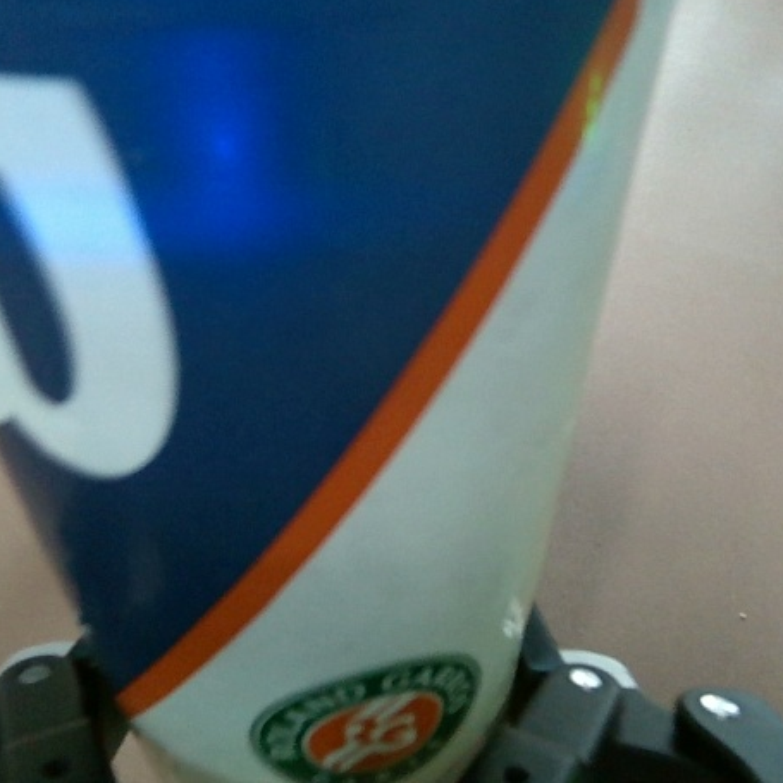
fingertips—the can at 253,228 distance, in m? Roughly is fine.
0.13
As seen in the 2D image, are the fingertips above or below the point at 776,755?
above
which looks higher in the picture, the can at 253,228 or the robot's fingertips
the can at 253,228
